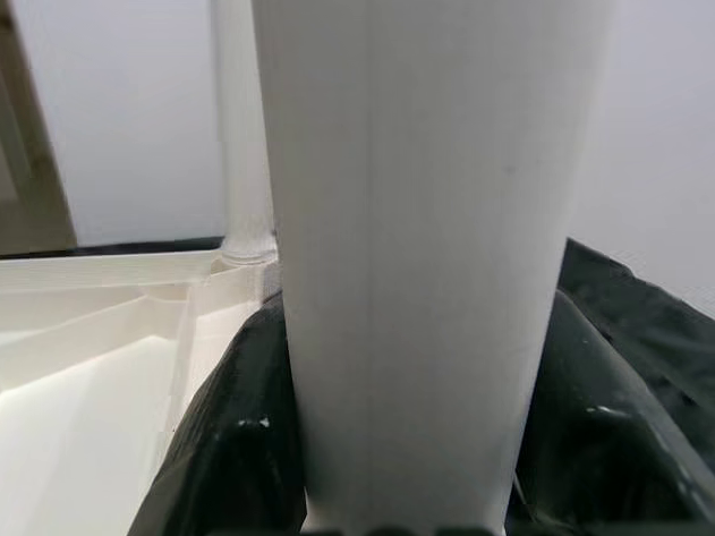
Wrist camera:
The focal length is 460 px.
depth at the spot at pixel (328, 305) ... 6 cm.
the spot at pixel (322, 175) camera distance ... 5 cm.
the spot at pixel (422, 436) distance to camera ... 6 cm.
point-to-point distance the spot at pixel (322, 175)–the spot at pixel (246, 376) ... 3 cm.
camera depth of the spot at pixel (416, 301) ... 5 cm.
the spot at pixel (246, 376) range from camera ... 6 cm.
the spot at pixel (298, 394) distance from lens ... 6 cm.
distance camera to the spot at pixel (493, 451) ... 6 cm.
